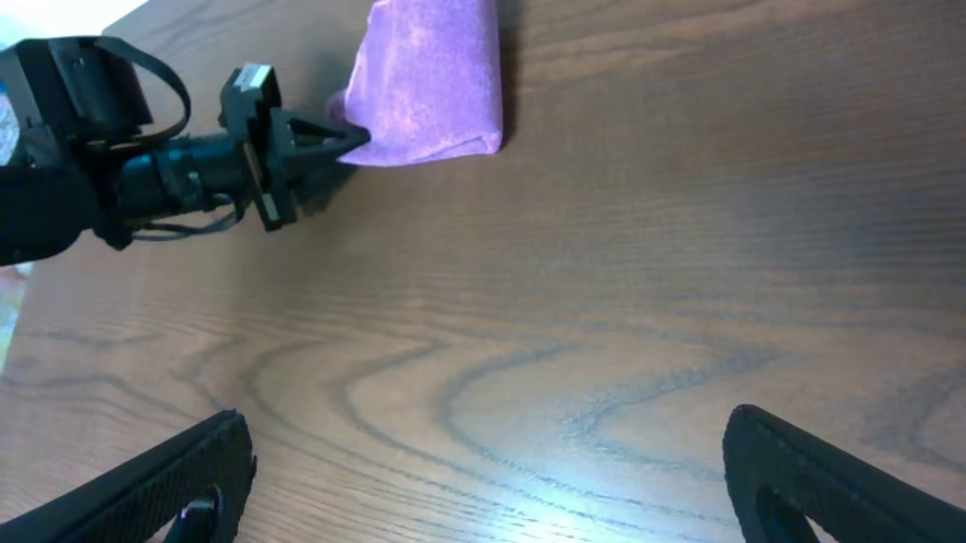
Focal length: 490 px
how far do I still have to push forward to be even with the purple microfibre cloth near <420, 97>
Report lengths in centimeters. 30.8 cm
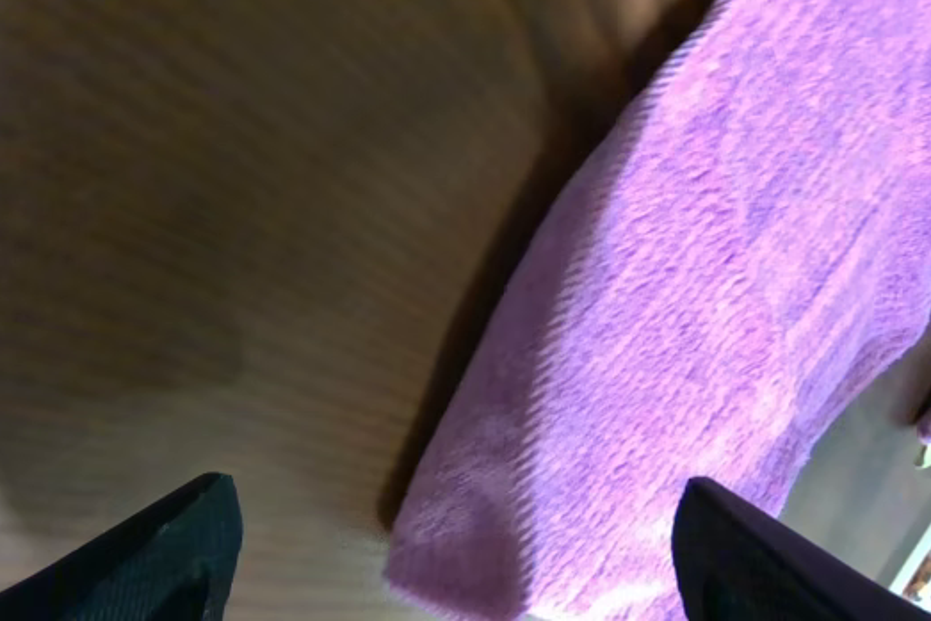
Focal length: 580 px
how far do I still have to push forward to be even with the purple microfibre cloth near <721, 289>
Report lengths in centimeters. 10.9 cm
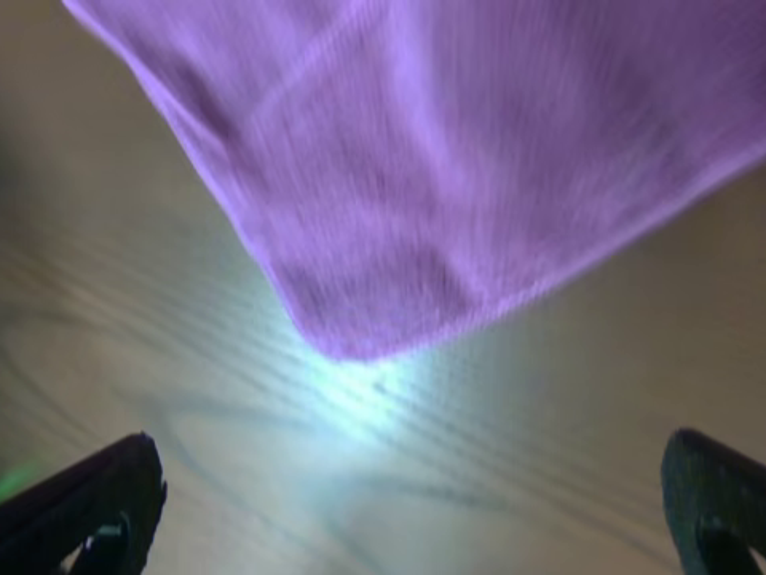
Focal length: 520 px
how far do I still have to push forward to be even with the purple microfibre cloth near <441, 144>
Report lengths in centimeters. 10.7 cm
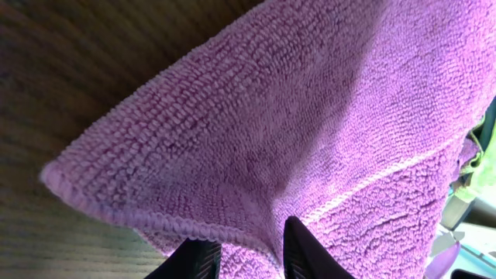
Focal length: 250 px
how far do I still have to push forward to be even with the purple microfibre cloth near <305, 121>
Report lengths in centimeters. 1.6 cm
